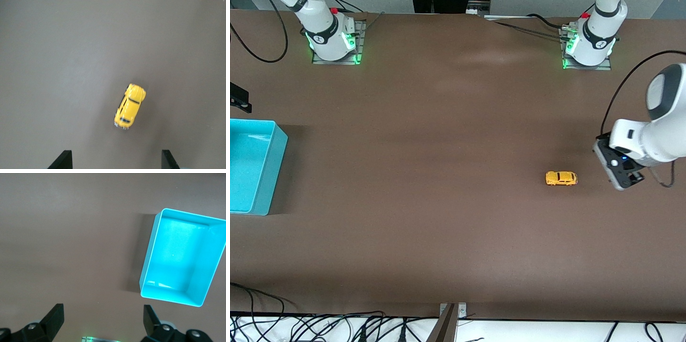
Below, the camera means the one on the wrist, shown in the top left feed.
Q: Going 400 mm along the direction the fingers point: short of the car at (130, 106) still? Yes or no?
A: no
Q: can u tell if the car at (130, 106) is left or right of gripper
Reply in plain English.
A: Confirmed: right.
Q: In the camera's picture, would you move the gripper up or down to point at the car at (130, 106)? Reply in plain English.
A: Head up to aim at the car at (130, 106).
